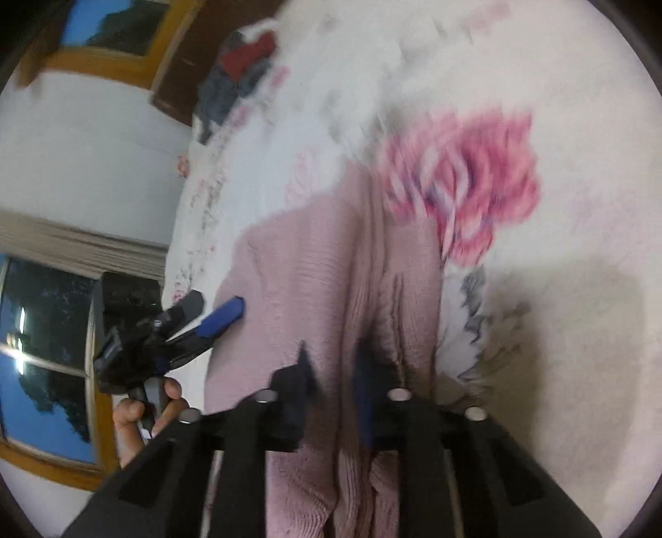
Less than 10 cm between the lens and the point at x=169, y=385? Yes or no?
no

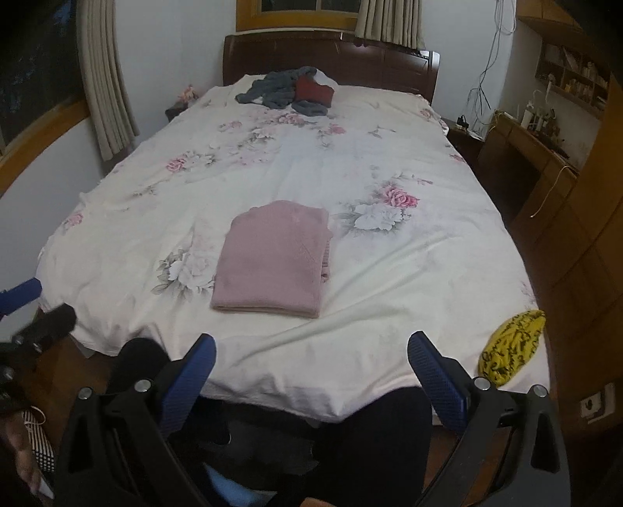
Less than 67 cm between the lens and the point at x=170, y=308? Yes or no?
yes

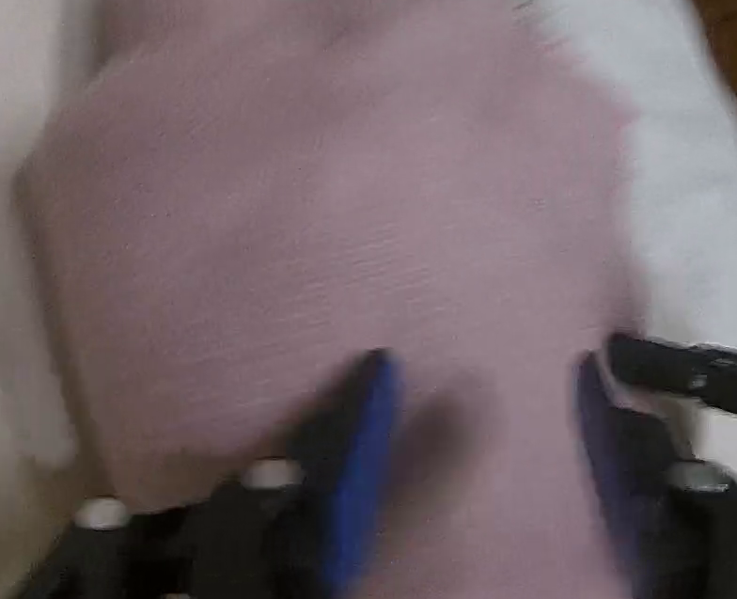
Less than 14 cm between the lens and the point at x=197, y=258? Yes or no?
yes

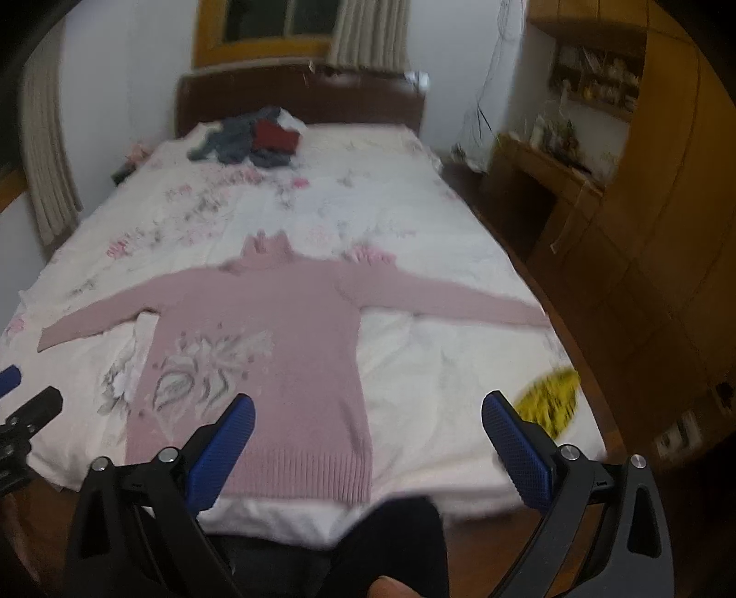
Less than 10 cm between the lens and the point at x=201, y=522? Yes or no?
no

